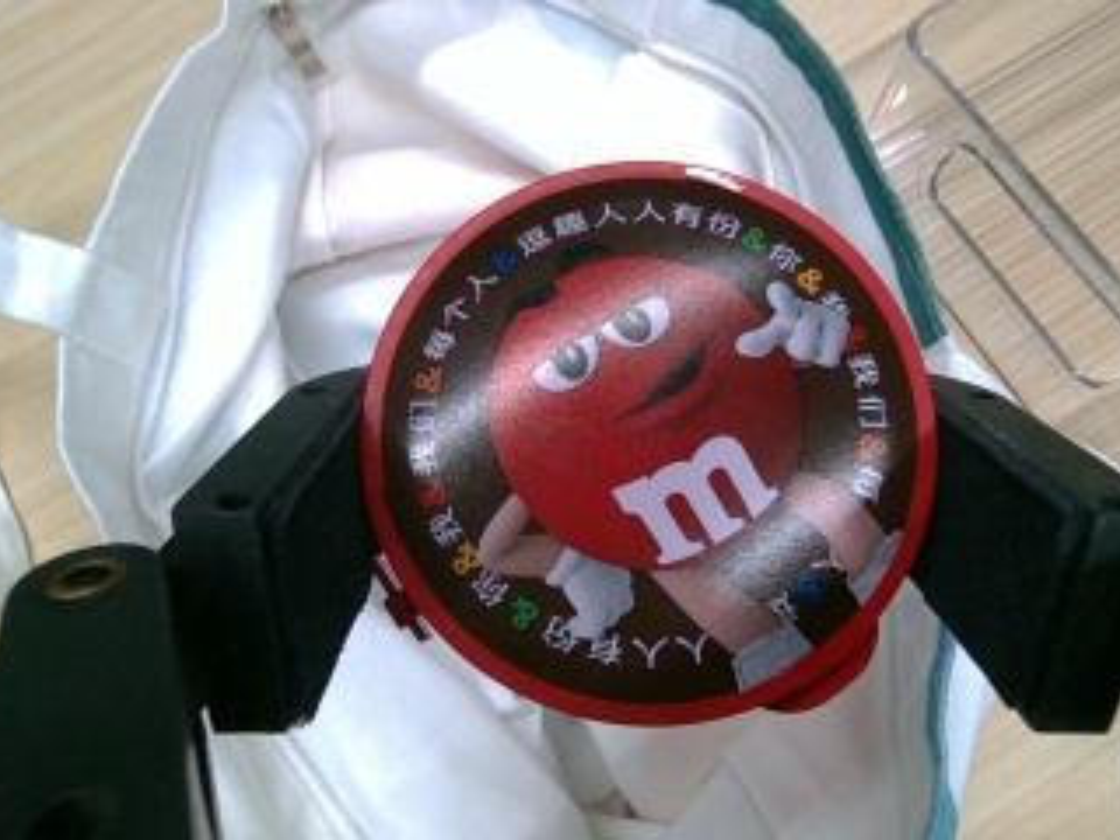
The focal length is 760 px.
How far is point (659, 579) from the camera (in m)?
0.077
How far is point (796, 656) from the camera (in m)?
0.077
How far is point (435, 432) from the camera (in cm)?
8.0
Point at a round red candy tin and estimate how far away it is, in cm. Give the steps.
Position in the image: (645, 449)
Endpoints: (365, 444), (932, 444)
Size in pixels = 932 - 365 = 567 px
True size: about 6.0 cm
Depth = focal length * true size / size in pixels = 760 * 6.0 / 567 = 8.0 cm
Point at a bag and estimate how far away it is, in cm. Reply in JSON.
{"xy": [355, 117], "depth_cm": 29.2}
